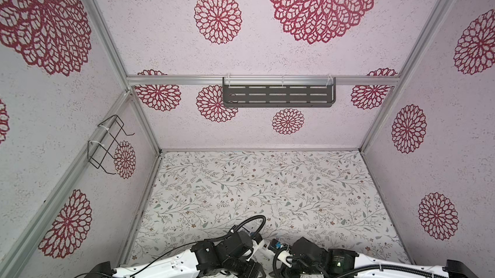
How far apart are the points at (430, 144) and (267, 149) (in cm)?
74.1
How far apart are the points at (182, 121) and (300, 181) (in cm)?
68.3
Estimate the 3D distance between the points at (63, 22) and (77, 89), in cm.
19.1
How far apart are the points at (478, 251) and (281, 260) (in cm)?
59.4
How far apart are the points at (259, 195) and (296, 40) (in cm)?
67.1
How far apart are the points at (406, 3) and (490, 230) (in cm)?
77.8
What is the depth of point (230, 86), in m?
0.950
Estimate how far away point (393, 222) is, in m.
1.004
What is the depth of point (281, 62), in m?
0.906
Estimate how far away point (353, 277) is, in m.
0.529
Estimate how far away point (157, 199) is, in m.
1.030
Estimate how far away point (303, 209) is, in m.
1.002
